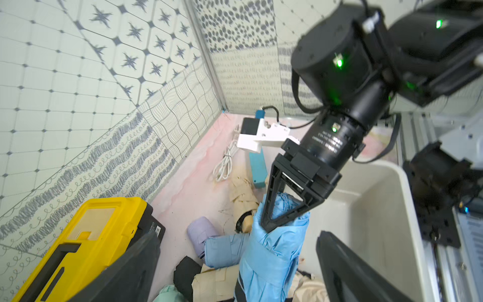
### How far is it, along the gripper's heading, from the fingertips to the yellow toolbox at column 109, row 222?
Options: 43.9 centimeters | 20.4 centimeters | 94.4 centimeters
20.4 centimeters

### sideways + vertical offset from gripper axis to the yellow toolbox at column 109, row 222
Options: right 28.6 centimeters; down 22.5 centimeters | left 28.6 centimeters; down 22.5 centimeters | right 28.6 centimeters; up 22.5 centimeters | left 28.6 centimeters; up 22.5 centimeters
left 28.6 centimeters; down 22.5 centimeters

